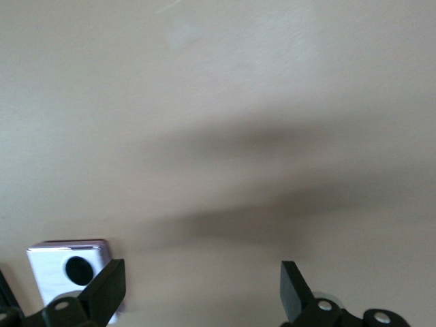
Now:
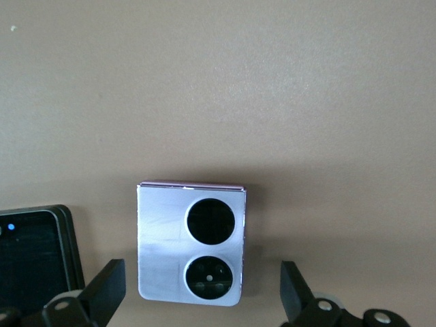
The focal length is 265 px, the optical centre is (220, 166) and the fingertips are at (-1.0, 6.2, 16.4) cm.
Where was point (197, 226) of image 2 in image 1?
[74, 273]
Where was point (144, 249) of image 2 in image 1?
[44, 292]
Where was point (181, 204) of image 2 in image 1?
[58, 260]
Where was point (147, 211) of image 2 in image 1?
[38, 267]
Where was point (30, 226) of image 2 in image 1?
out of view
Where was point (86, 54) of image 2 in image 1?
out of view
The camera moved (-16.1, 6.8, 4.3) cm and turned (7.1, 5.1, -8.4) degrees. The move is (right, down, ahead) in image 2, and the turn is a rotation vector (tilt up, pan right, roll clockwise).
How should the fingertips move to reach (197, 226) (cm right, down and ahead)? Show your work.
Same point in image 1: (74, 273)
Lens distortion: small
Without the rotation = (74, 273) rotated by (-7.1, -5.1, 8.4) degrees = (13, 294)
Disparity in x = 13 - 197 = -184 px
Pixels from centre = 13 - 220 = -207 px
Depth = (focal length · move right - pixels from centre · move ahead) / disparity = (265 · (-16.1) - (-207) · 4.3) / (-184) = (-4266.5 - (-890.1)) / (-184) = -3376.4 / (-184) = 18.4 cm
Right of the camera = (x - centre x) · depth / focal length = (197 - 220) · 18.4 / 265 = -1.6 cm
Down from the camera = (y - centre y) · depth / focal length = (226 - 166) · 18.4 / 265 = 4.2 cm
From the fingertips = (right, down, depth) - fingertips = (-1.6, 4.2, 18.4) - (-1.0, 6.2, 16.4) = (-0.6, -2.0, 2.0) cm
Is that point where the fingertips would close? no
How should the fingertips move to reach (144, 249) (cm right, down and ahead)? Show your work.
Same point in image 1: (44, 292)
Lens distortion: small
Without the rotation = (44, 292) rotated by (-7.1, -5.1, 8.4) degrees = (-28, 312)
Disparity in x = -28 - 144 = -172 px
Pixels from centre = -28 - 220 = -248 px
Depth = (focal length · move right - pixels from centre · move ahead) / disparity = (265 · (-16.1) - (-248) · 4.3) / (-172) = (-4266.5 - (-1066.4)) / (-172) = -3200.1 / (-172) = 18.6 cm
Right of the camera = (x - centre x) · depth / focal length = (144 - 220) · 18.6 / 265 = -5.3 cm
Down from the camera = (y - centre y) · depth / focal length = (249 - 166) · 18.6 / 265 = 5.8 cm
From the fingertips = (right, down, depth) - fingertips = (-5.3, 5.8, 18.6) - (-1.0, 6.2, 16.4) = (-4.3, -0.4, 2.2) cm
Is that point where the fingertips would close? no
